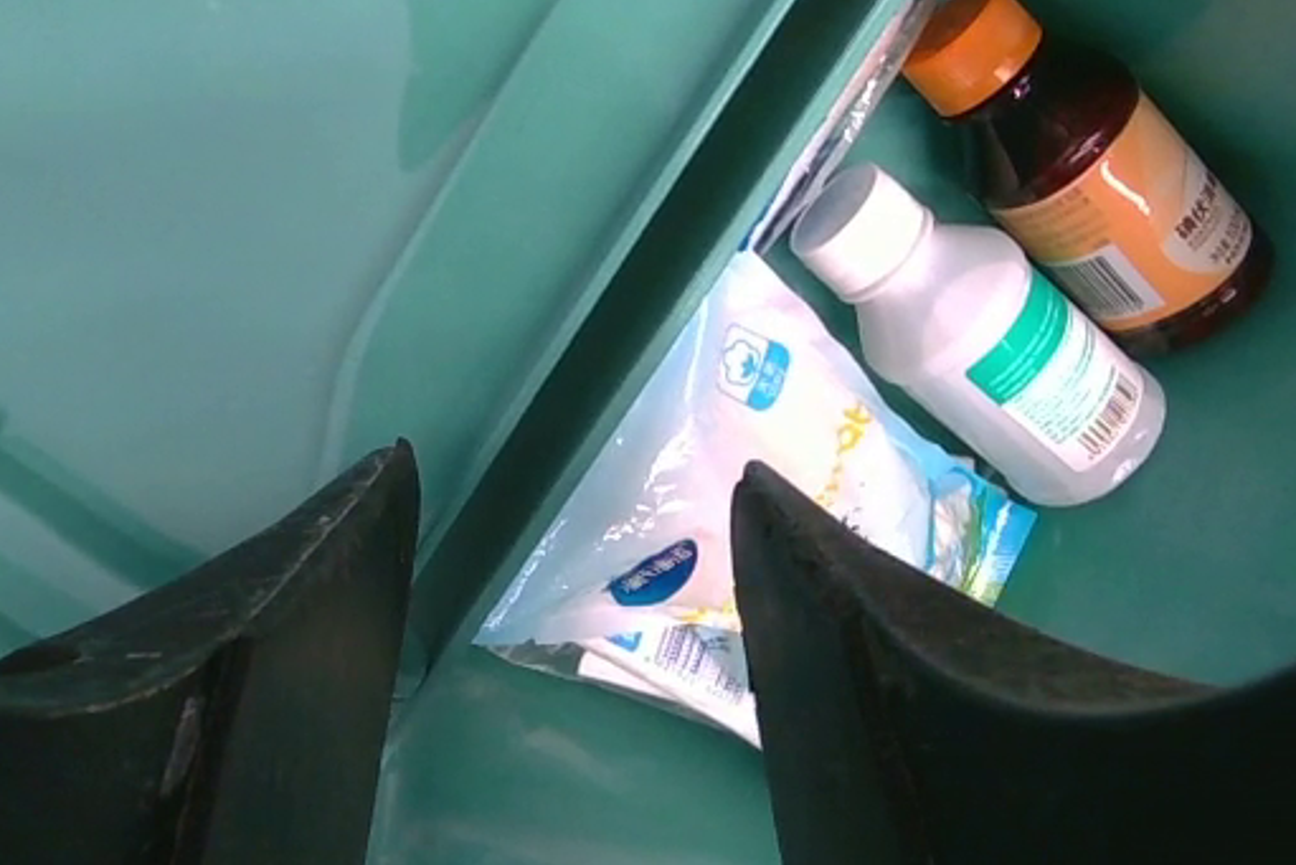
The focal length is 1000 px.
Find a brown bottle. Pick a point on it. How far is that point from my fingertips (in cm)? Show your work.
Where the fingertips would meet: at (570, 475), depth ≈ 14.9 cm
Brown bottle: at (1089, 176), depth ≈ 22.4 cm
Forward = object depth − fingertip depth = 22.4 − 14.9 = 7.5 cm
Right of the fingertips ≈ 11.7 cm
Down from the fingertips ≈ -5.8 cm
Distance = √(forward² + right² + down²) = √(7.5² + 11.7² + (-5.8)²) = 15.1 cm
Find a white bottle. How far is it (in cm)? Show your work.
Pixel: (965, 328)
Edge pixels: (817, 201), (1135, 466)
Size in the image = √((1135 − 817)² + (466 − 201)²) = 414 px
Actual size ≈ 10.4 cm
Distance = focal length × actual size ÷ size in the image = 1000 × 10.4 ÷ 414 = 25.1 cm
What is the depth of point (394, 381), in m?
0.149
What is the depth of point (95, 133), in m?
0.158
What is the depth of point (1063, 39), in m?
0.231
